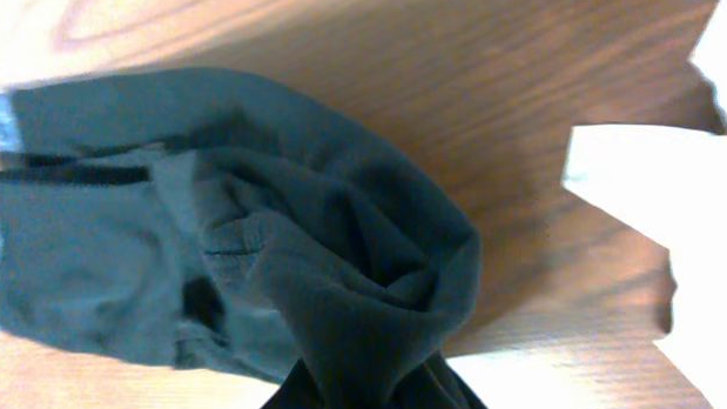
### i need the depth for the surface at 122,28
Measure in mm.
277 millimeters

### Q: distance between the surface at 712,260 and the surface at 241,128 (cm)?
24.5 centimeters

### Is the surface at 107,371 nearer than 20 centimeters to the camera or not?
No

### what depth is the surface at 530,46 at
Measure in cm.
17.9 centimeters

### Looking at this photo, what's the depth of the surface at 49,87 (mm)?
312 millimeters

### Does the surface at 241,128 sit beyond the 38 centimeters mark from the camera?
No

